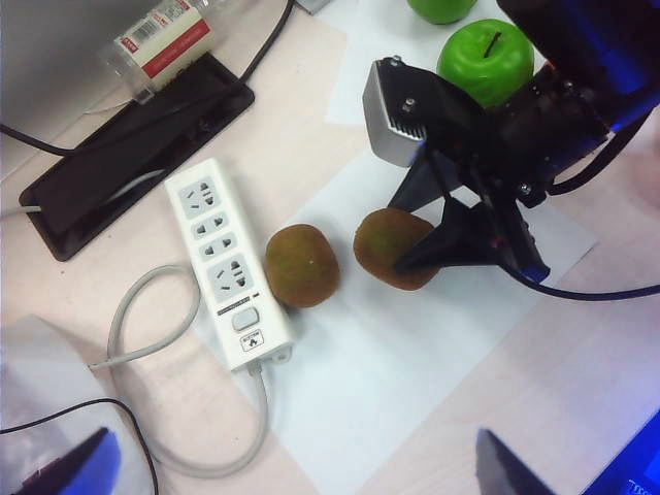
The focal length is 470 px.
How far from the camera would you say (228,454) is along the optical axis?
1.250 ft

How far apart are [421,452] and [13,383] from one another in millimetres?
330

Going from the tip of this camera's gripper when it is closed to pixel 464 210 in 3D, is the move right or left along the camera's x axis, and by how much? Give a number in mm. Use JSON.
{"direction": "right", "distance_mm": 82}

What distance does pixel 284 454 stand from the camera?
0.37 m

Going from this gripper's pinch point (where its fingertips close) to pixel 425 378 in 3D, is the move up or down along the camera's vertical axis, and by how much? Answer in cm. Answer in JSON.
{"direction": "down", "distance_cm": 6.6}

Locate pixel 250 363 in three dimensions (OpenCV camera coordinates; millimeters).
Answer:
(-71, 92, 376)

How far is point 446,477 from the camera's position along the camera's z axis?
346 millimetres

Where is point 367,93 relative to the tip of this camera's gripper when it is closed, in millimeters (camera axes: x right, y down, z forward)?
(25, -125, 168)

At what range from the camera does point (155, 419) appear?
0.40 metres

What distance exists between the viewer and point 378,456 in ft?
1.18

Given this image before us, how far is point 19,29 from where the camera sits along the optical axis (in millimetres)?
442

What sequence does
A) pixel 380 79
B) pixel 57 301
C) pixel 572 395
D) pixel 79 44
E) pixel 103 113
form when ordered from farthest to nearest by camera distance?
pixel 103 113, pixel 79 44, pixel 57 301, pixel 572 395, pixel 380 79

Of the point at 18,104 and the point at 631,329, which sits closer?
the point at 631,329

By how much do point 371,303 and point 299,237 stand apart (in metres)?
0.09

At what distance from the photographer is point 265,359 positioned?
1.279 ft

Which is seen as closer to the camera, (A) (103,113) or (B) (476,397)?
(B) (476,397)

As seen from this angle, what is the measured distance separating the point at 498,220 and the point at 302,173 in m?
0.24

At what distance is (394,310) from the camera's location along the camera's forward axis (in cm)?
39.6

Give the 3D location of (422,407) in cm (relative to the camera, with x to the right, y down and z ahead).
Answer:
(6.5, 12.4, 36.6)

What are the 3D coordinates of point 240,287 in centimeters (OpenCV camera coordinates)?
(-8.2, 3.2, 39.2)

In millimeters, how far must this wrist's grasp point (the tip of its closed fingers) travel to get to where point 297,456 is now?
304

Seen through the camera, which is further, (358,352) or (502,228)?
(358,352)

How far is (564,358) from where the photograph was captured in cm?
35.9

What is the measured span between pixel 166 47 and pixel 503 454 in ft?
1.68

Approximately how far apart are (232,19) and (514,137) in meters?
0.41

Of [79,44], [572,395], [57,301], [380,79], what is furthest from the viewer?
[79,44]

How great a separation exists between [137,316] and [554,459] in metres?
0.37
